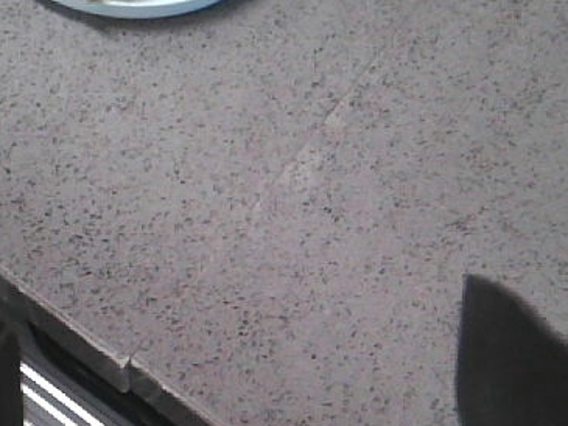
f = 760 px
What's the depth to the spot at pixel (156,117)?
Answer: ~0.375m.
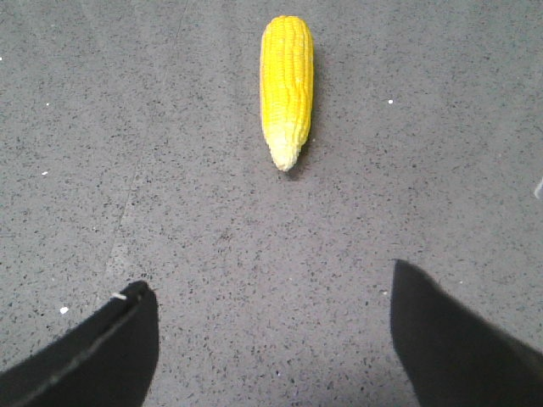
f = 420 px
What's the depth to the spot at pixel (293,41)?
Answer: ~0.387m.
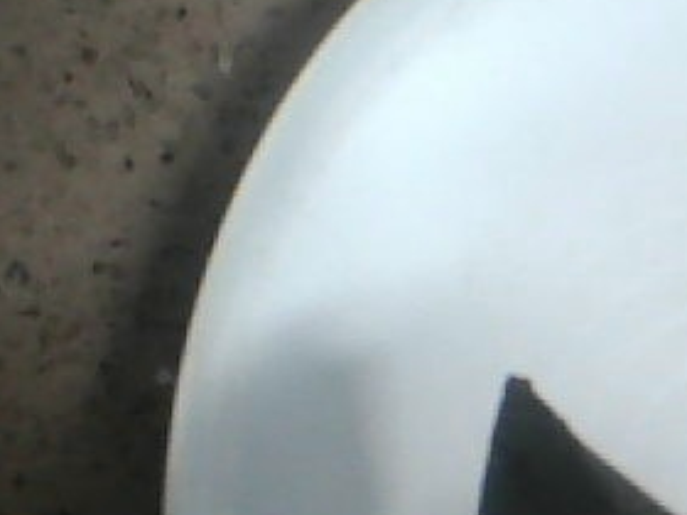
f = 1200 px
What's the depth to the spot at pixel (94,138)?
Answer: ~0.145m.
